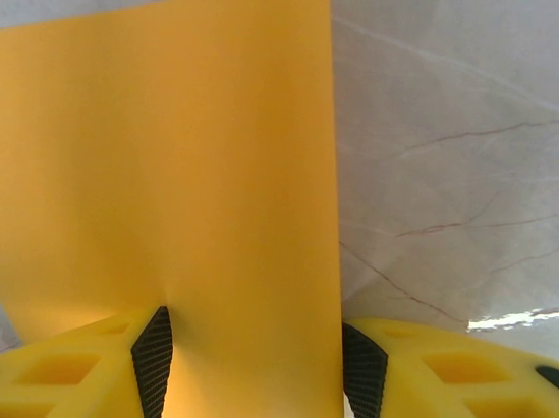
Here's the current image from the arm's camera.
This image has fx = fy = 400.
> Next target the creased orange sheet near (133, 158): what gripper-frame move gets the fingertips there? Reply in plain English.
To land the fingertips on the creased orange sheet near (133, 158), translate the gripper 2.3 cm to the left, 4.3 cm up and 0.1 cm back.
